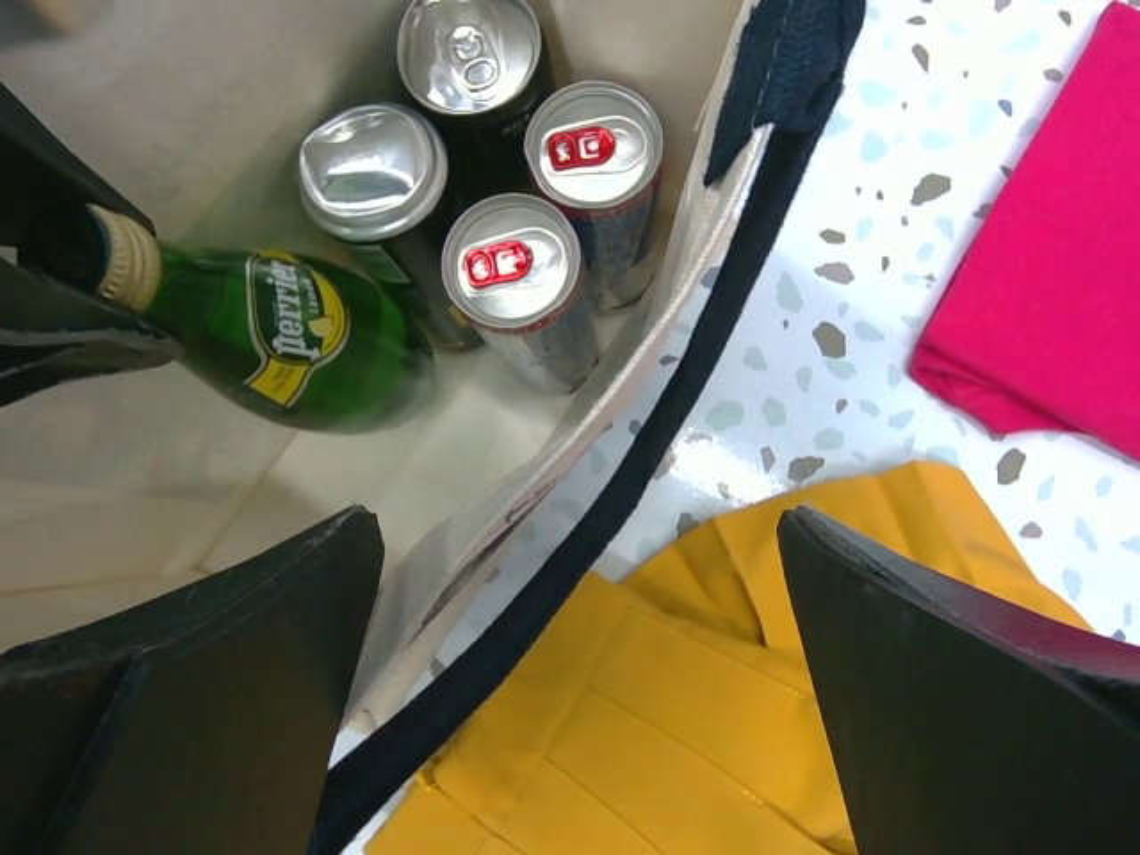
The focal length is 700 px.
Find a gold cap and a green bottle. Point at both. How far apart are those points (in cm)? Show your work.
Gold cap: at (132, 275), depth: about 16.9 cm
Green bottle: at (294, 337), depth: about 23.3 cm
Gap across the image: about 1.5 cm
Depth gap = 23.3 - 16.9 = 6.4 cm
Straight-line distance = sqrt(gap across the image^2 + depth gap^2) = sqrt(1.5^2 + 6.4^2) = 6.6 cm
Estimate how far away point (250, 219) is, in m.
0.264
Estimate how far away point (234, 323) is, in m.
0.214
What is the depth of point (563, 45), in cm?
25.7
